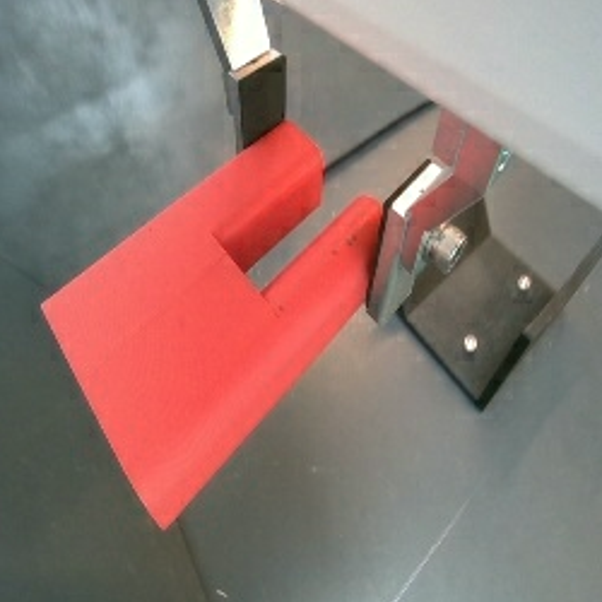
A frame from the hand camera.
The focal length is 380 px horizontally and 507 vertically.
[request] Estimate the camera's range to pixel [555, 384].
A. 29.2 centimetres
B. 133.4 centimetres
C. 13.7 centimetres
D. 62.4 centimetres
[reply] A. 29.2 centimetres
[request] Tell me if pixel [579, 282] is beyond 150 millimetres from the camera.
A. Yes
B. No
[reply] A. Yes
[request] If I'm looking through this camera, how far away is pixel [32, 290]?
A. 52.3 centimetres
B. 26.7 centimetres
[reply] B. 26.7 centimetres
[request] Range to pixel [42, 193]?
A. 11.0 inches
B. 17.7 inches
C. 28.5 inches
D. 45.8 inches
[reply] A. 11.0 inches
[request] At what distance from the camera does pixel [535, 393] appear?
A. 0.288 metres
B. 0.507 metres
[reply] A. 0.288 metres
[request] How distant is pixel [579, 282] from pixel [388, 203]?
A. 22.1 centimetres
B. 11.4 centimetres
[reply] A. 22.1 centimetres
